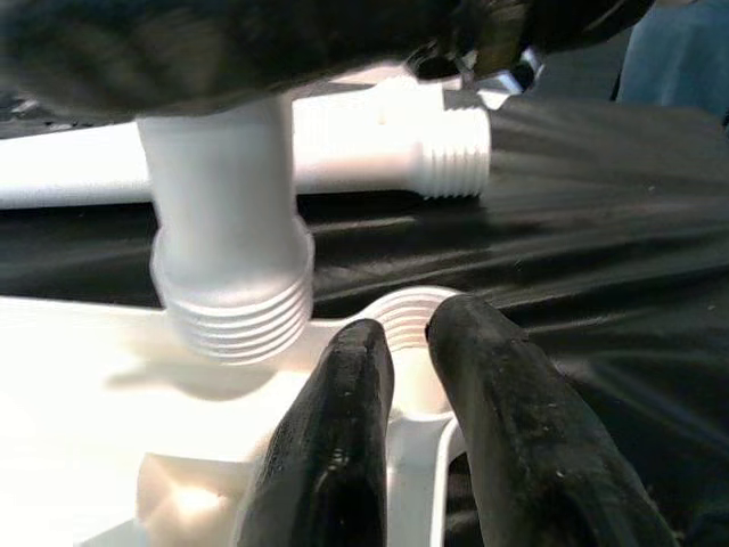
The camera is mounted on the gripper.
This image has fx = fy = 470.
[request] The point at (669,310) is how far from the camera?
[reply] approximately 20.4 cm
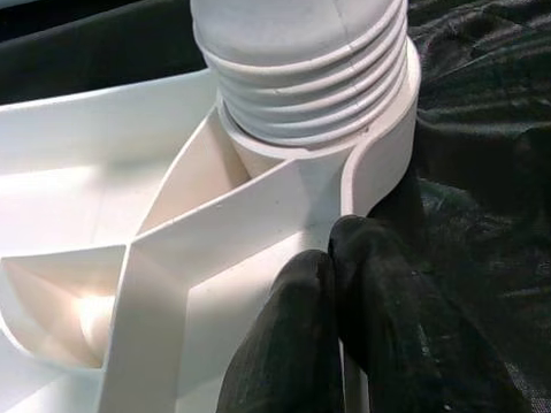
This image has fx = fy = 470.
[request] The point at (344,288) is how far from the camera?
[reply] approximately 8.3 cm
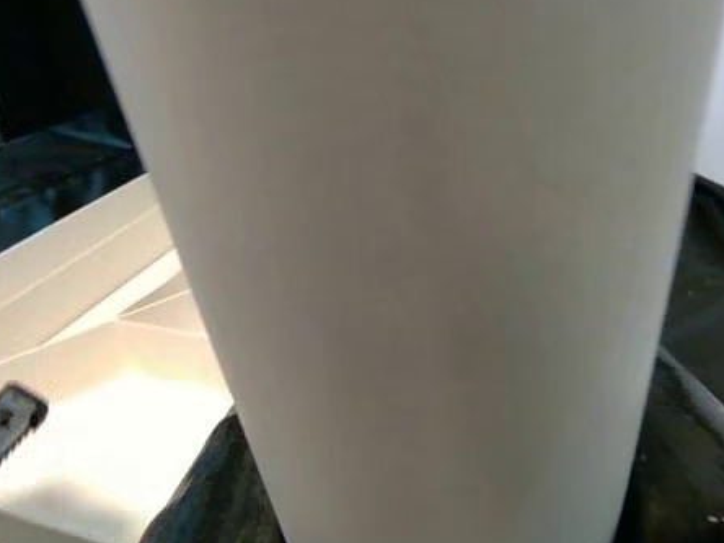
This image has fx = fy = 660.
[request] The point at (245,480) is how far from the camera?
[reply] approximately 6.4 cm
